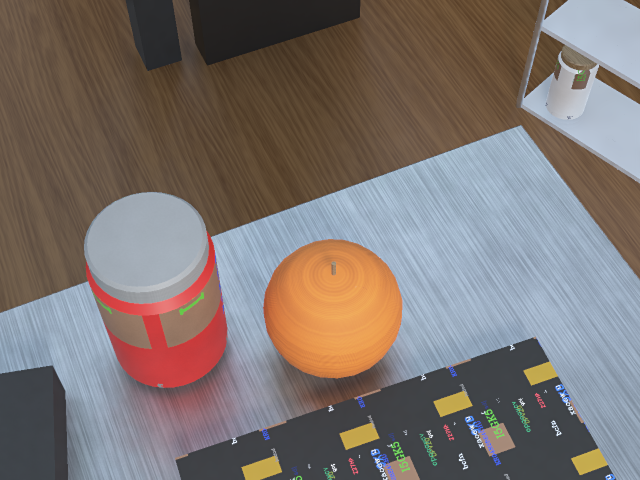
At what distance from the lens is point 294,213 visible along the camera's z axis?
62.6 centimetres

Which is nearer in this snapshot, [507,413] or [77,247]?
[507,413]

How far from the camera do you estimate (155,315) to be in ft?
1.575

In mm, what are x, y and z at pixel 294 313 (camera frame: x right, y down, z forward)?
(-14, 40, 509)

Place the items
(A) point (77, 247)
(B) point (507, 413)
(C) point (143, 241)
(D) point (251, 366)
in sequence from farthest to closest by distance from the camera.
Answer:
(A) point (77, 247) > (D) point (251, 366) > (B) point (507, 413) > (C) point (143, 241)

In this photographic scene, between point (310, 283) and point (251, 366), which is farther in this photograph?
point (251, 366)

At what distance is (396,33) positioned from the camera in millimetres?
2006

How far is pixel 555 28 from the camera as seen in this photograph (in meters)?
1.705

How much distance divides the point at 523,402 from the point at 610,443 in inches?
2.20

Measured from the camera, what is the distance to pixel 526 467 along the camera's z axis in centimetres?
50.8

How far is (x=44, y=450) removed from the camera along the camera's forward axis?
0.497 meters

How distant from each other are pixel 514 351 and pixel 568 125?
1.380 meters

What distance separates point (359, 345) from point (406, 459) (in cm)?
6.7

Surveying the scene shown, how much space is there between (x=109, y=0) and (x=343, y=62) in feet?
1.783

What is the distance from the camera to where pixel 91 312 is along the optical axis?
58.3 cm

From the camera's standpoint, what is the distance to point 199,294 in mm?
488

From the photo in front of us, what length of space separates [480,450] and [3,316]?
0.977 feet

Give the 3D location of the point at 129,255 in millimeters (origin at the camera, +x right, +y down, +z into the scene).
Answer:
(-96, 8, 476)

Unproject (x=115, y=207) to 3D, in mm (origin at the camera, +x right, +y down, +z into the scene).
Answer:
(-107, -17, 493)

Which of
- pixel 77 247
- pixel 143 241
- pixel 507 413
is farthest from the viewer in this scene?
pixel 77 247

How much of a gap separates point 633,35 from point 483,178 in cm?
119.0

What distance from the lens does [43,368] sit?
20.65 inches
